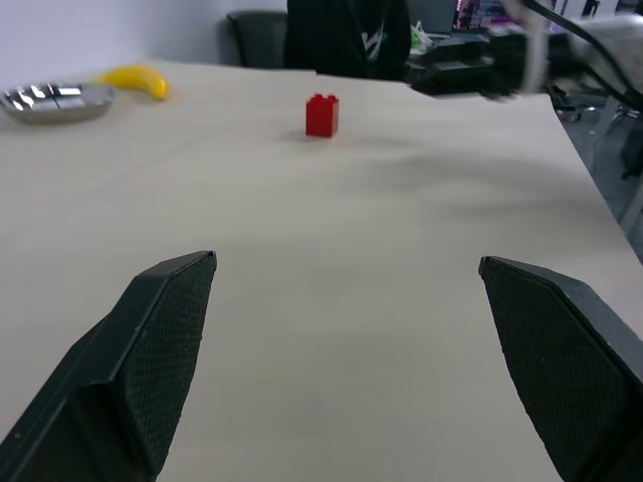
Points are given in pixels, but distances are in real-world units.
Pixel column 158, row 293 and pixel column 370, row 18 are 41.2 in apart.
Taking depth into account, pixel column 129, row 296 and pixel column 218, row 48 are 39.0 in apart.
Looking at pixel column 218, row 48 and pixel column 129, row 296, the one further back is pixel column 218, row 48.
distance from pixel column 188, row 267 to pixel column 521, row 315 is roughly 2.8 in
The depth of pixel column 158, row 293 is 2.8 in.
